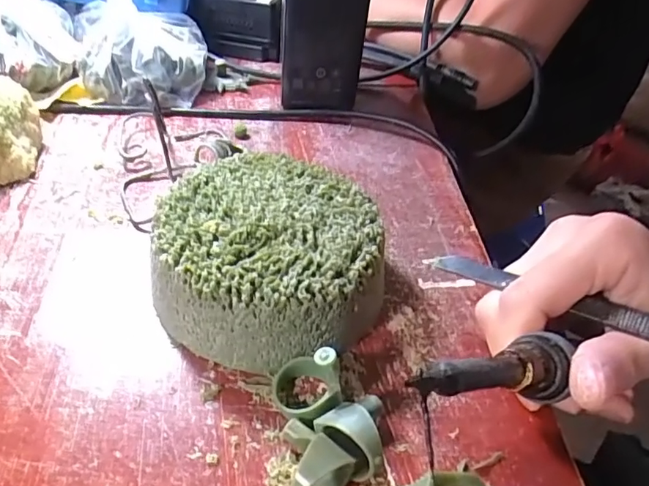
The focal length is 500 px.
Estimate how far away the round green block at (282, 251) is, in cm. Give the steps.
Opposite edges: (151, 259), (385, 259)
Real size ~ 10.9 cm
Size in pixels = 385 - 151 = 234 px
Distance = focal length * real size / size in pixels = 500 * 10.9 / 234 = 23.3 cm
